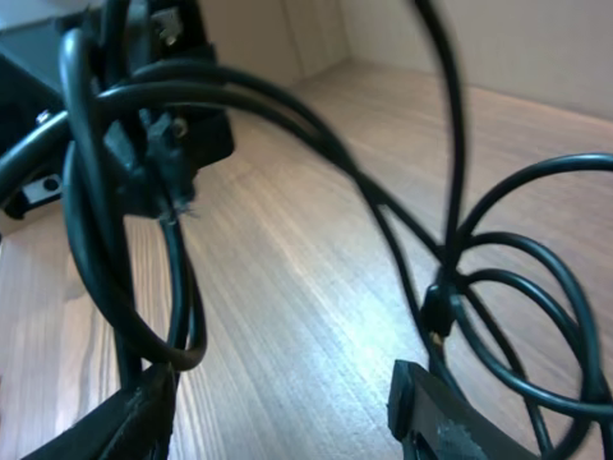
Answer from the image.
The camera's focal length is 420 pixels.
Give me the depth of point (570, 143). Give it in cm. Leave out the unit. 45.7
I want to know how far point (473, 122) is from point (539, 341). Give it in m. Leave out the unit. 0.335
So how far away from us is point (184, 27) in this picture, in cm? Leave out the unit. 16.6
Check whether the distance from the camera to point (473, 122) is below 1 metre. Yes
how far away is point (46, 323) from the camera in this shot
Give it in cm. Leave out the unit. 50.5
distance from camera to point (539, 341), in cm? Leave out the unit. 30.3
